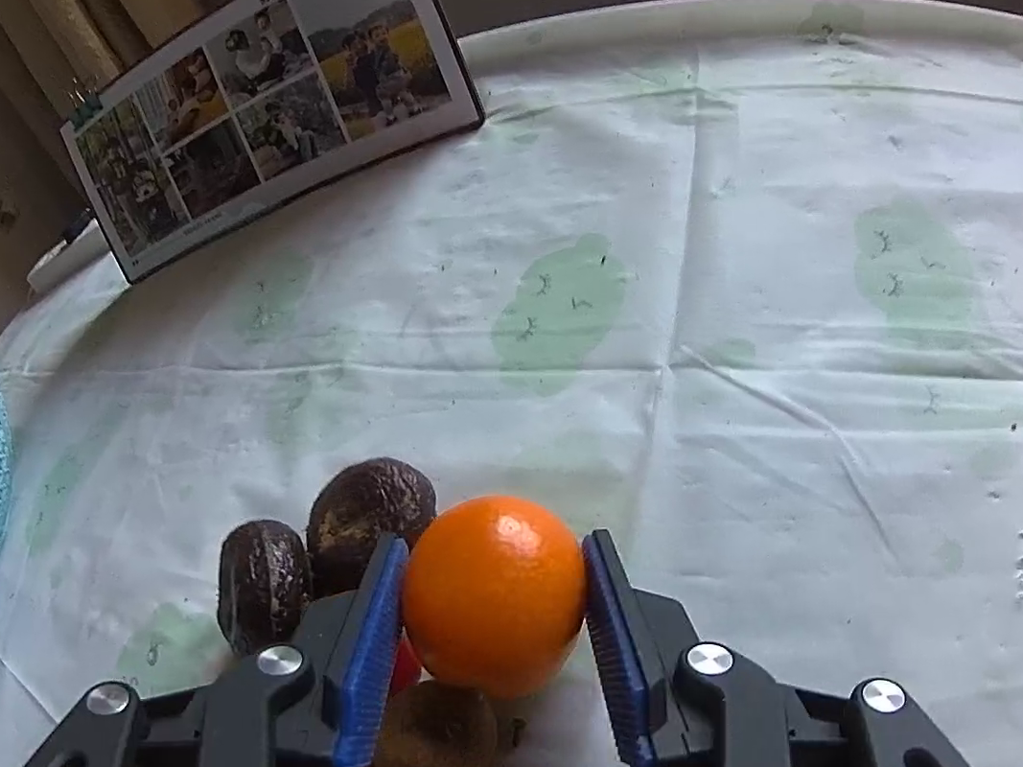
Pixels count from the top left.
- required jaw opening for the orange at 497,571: 1.3 in
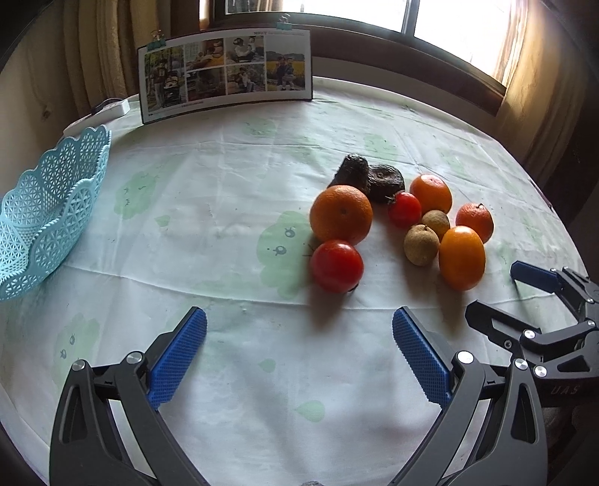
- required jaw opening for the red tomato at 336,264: 1.1 in
